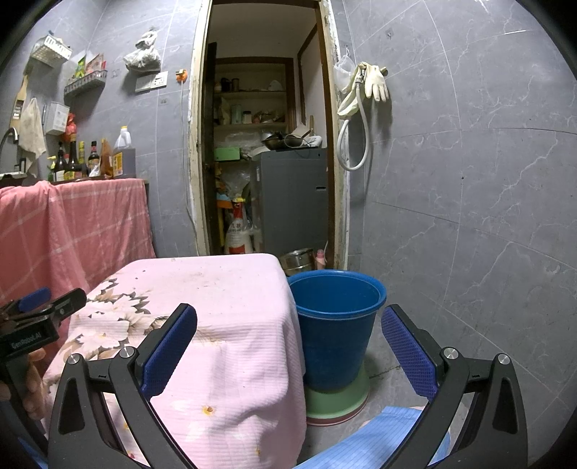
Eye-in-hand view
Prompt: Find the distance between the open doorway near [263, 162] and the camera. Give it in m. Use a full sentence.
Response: From where the picture was taken, the open doorway near [263, 162] is about 1.315 m away.

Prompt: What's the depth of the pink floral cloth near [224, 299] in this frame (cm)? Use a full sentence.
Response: The z-distance from the camera to the pink floral cloth near [224, 299] is 36.8 cm.

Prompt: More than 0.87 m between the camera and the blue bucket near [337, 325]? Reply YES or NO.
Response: NO

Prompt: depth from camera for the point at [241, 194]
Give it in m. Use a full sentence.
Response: The point at [241, 194] lies at roughly 2.034 m from the camera.

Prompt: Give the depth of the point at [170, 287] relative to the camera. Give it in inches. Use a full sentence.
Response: From where the picture was taken, the point at [170, 287] is about 16.1 in away.

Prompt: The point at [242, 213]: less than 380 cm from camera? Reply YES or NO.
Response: YES

